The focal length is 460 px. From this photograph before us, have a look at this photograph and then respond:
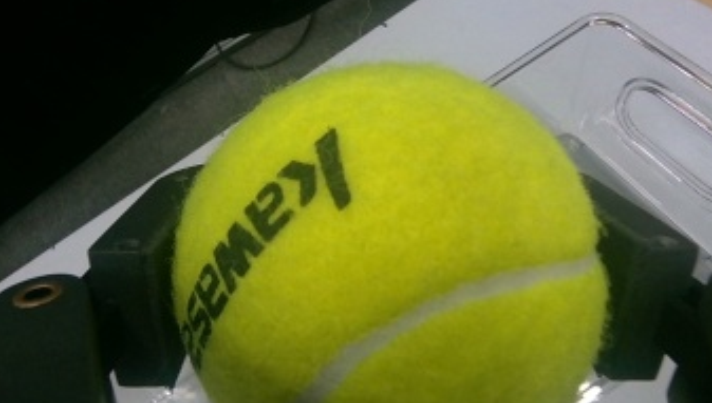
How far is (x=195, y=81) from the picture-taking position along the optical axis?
1.360 metres

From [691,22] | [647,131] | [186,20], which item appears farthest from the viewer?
[186,20]

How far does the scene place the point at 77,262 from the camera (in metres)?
0.269

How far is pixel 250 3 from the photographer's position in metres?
1.204

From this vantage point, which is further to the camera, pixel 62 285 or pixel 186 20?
pixel 186 20

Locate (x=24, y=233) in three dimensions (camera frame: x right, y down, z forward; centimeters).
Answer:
(-92.2, 8.8, 122.6)

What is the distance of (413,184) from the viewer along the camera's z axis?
55 millimetres

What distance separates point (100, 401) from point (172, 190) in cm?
4.6

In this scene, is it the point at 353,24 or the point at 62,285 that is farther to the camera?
the point at 353,24

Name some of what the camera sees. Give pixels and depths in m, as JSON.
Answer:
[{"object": "ball", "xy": [387, 258], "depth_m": 0.054}, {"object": "tray", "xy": [670, 131], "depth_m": 0.218}]

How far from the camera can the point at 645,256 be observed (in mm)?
74

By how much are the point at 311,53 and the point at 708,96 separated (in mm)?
1242

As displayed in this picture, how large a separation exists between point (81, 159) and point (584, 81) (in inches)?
52.24

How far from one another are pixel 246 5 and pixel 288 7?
0.133m

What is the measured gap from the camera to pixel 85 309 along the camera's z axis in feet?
0.215

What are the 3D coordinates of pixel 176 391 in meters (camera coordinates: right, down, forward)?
(-0.088, 0.093, 0.219)

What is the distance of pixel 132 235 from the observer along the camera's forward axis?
0.243 feet

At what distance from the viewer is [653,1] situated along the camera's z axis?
261 millimetres
